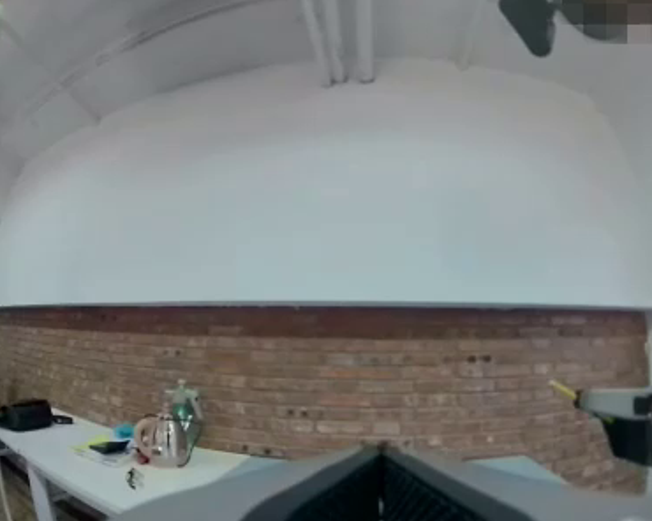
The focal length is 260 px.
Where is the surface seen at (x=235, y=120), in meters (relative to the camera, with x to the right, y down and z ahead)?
(-0.536, -0.819, 1.536)

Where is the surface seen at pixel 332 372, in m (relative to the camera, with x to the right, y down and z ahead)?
(0.015, 0.449, 1.024)

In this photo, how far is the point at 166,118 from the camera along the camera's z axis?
172.0cm

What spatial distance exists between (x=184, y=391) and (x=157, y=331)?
0.389 meters

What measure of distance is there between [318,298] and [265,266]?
0.869ft

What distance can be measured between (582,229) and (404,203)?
0.871 metres

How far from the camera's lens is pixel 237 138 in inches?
57.69

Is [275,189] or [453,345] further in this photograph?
[275,189]

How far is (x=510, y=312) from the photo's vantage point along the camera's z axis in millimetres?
980

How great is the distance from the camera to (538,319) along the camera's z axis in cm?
94.2

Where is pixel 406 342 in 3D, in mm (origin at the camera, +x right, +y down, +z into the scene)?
(322, 329, 1016)

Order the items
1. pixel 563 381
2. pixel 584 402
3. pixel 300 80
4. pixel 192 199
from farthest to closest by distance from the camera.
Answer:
pixel 300 80, pixel 192 199, pixel 563 381, pixel 584 402

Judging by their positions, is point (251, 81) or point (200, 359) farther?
point (251, 81)

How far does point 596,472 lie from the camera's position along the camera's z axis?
0.582m

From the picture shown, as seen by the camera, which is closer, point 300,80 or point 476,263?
point 476,263

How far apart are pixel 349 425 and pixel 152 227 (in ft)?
4.433

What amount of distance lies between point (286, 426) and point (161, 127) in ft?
6.469

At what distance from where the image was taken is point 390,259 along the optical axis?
102.7 cm

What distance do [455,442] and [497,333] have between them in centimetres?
50.0

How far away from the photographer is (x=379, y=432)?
89.2 centimetres

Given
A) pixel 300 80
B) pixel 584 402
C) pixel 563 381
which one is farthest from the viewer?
pixel 300 80

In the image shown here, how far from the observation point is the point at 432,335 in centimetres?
100.7

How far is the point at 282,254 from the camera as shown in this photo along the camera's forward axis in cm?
112.0
